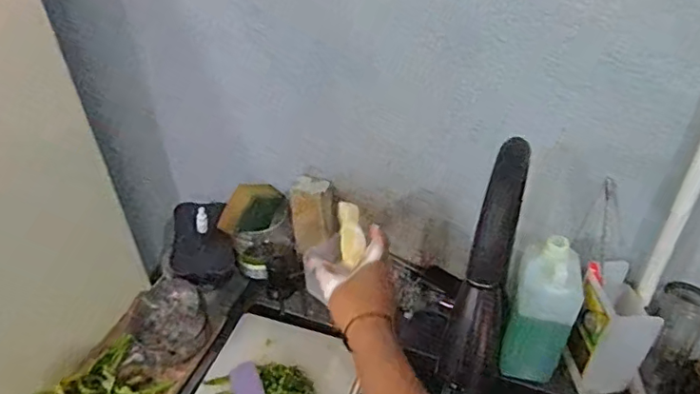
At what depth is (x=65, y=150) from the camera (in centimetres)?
71.2

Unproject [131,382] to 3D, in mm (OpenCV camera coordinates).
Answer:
(-285, 243, 739)

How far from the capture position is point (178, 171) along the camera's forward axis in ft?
2.989

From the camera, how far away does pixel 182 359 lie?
0.775 metres

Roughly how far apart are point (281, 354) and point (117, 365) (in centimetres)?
22.7

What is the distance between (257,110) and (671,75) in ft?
1.818

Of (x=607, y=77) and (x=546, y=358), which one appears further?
(x=546, y=358)

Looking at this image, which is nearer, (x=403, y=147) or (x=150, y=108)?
(x=403, y=147)

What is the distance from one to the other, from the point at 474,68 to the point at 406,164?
0.175 meters

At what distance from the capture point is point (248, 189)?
0.809 meters

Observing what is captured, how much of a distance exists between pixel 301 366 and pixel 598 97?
1.723ft

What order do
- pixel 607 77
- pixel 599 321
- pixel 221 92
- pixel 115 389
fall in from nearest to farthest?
pixel 607 77, pixel 599 321, pixel 115 389, pixel 221 92

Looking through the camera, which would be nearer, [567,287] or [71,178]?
[567,287]

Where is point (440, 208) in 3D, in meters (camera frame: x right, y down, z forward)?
(0.134, 0.017, 0.784)

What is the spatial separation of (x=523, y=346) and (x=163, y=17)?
68.3cm

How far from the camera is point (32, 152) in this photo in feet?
2.255

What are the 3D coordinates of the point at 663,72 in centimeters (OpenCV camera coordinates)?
(33.8, -13.4, 56.1)

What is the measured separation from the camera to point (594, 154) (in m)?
0.650

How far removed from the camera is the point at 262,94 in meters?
0.814

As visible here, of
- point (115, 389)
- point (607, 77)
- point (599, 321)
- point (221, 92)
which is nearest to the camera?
point (607, 77)

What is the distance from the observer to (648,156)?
24.67 inches

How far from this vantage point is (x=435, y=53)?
64.2 centimetres

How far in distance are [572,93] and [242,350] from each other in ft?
1.818
